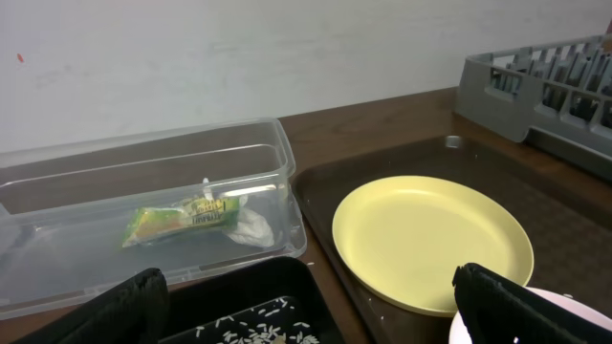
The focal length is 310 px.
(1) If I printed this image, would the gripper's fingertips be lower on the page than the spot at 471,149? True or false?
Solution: true
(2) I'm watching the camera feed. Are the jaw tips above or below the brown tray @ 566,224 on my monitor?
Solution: below
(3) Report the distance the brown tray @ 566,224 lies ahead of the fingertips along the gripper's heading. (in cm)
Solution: 20.1 centimeters
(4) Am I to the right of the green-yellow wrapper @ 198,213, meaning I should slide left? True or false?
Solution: true
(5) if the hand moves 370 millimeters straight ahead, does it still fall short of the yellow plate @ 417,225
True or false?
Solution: false
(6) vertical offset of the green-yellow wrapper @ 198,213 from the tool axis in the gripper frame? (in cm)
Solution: down 11.0 centimeters
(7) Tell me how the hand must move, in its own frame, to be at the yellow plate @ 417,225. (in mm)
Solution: right 119 millimeters; down 129 millimeters; forward 207 millimeters
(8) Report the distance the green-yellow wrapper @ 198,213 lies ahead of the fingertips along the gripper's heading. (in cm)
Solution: 20.2 centimeters
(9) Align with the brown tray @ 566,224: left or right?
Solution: right
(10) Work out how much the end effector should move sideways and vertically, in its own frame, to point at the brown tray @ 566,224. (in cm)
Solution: right 27.7 centimeters; down 12.2 centimeters
